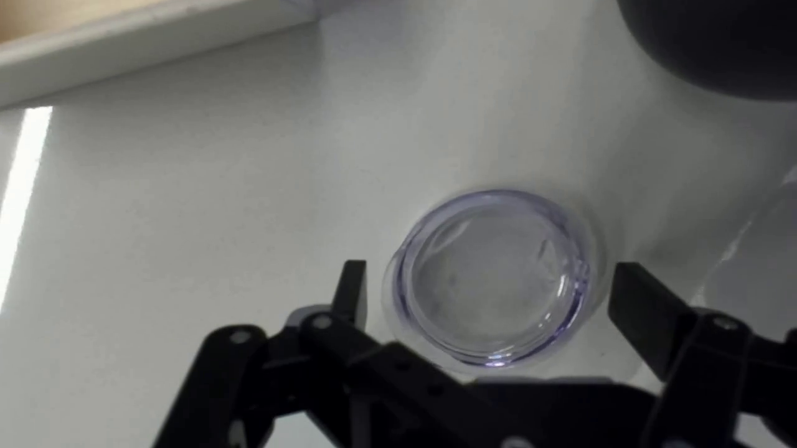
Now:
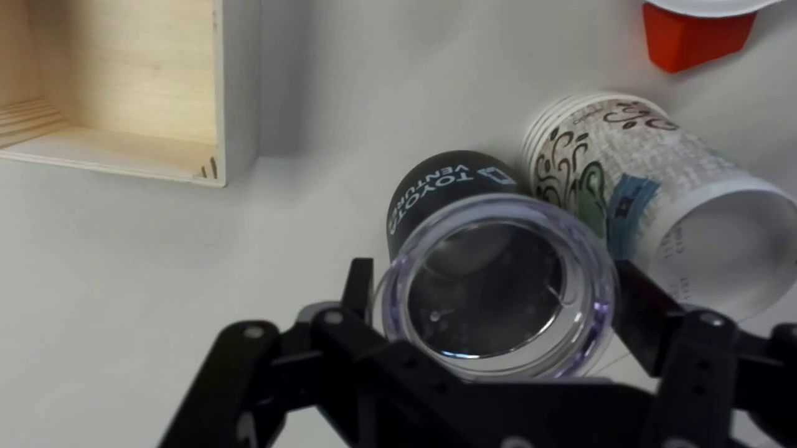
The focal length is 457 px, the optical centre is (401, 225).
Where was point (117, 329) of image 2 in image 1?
hidden
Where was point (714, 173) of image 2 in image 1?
out of view
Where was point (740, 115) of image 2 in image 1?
out of view
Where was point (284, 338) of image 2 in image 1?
on the gripper
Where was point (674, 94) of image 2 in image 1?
out of view
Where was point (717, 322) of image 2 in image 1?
on the gripper
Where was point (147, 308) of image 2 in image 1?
hidden
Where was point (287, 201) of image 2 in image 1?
[400, 89]
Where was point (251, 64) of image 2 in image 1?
out of view
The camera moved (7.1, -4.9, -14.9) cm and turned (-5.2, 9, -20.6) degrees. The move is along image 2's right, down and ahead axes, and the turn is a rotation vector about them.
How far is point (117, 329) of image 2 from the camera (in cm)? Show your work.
In image 1: hidden, so can't triangulate
Estimated depth ≈ 35.2 cm
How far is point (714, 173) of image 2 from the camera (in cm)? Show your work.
In image 1: out of view, so can't triangulate
Estimated depth ≈ 17.0 cm
